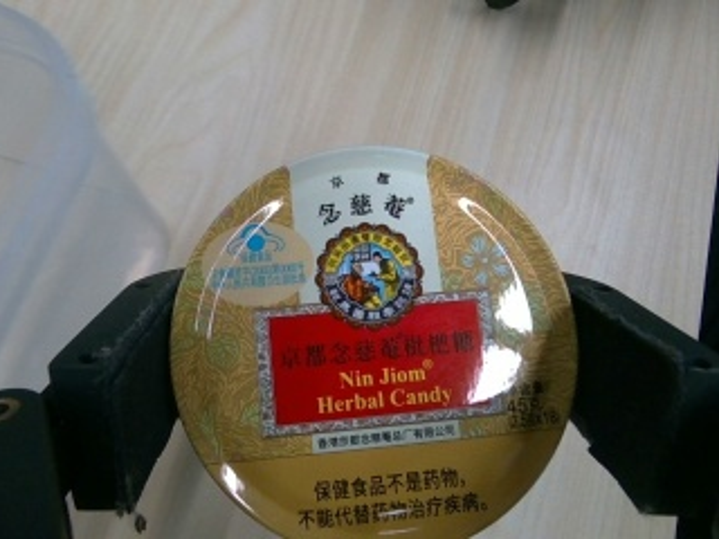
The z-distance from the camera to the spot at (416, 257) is 8.3 centimetres.
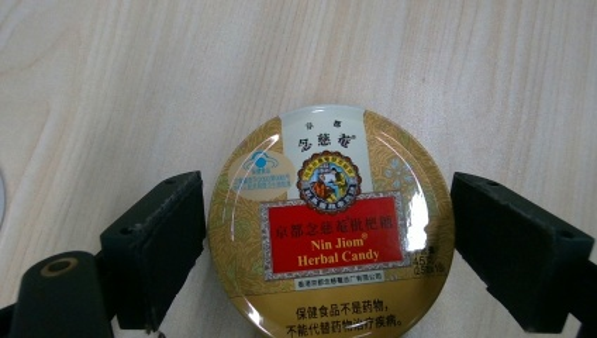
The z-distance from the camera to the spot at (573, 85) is 12.1 centimetres.
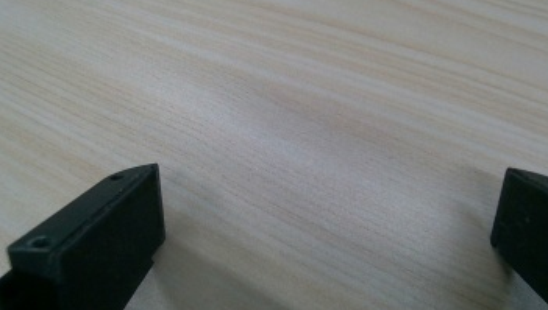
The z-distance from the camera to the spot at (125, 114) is 11.9 centimetres.
